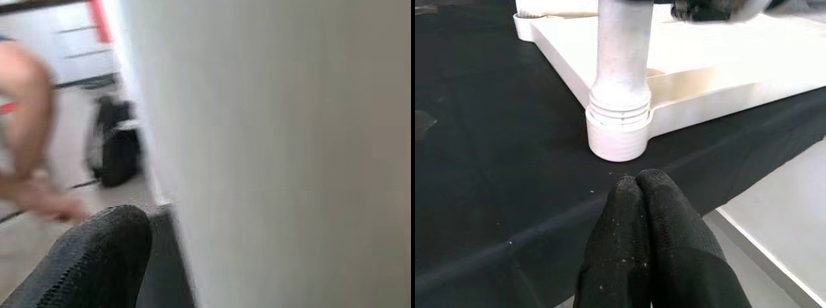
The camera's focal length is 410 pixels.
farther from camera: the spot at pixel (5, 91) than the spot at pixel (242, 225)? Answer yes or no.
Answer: Yes.
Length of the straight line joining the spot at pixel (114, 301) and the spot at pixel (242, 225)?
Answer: About 1.2in.
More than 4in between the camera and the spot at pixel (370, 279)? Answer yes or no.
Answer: No.
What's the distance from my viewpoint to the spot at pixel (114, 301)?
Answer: About 2.9in.
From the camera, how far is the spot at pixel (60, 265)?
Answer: About 2.7in.
